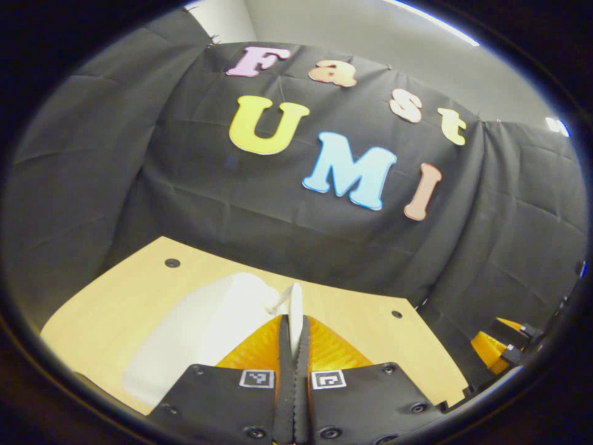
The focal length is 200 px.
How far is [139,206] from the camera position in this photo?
984mm

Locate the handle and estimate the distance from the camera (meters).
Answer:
[295,303], 0.140 meters

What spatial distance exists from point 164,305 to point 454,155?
1.435 m

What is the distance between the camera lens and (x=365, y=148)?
2.802ft

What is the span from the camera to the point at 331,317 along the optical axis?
2.024 ft

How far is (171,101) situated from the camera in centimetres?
81.1

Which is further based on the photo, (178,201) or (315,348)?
(178,201)

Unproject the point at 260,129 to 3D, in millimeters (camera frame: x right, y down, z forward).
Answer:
(-176, -519, 864)

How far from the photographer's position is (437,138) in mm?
761

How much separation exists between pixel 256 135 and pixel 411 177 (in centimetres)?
79.6

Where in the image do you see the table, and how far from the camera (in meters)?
(147,290), 0.416 meters

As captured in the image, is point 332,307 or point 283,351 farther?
point 332,307

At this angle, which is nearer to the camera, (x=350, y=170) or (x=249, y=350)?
(x=249, y=350)

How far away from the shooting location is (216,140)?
86.1 centimetres

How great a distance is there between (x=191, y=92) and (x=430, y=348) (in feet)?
6.108

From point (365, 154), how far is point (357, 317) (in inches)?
31.94

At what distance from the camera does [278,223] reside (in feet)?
3.096

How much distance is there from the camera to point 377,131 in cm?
82.9

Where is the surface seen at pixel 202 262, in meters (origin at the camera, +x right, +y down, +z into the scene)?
(-0.360, 0.171, 0.682)
